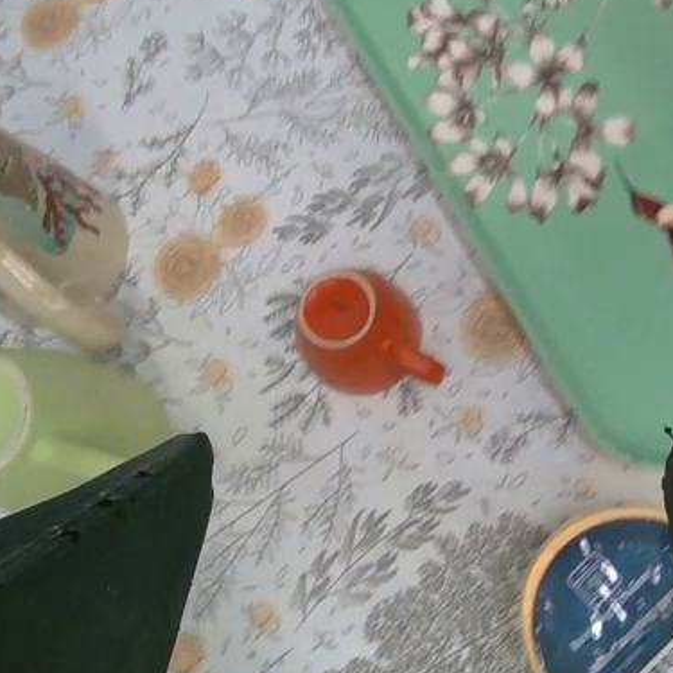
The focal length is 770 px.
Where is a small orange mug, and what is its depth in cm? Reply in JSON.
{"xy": [358, 314], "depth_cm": 36.4}
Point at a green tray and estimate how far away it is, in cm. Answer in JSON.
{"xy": [515, 15], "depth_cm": 44.4}
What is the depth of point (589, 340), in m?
0.40
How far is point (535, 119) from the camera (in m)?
0.43
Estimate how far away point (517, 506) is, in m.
0.39
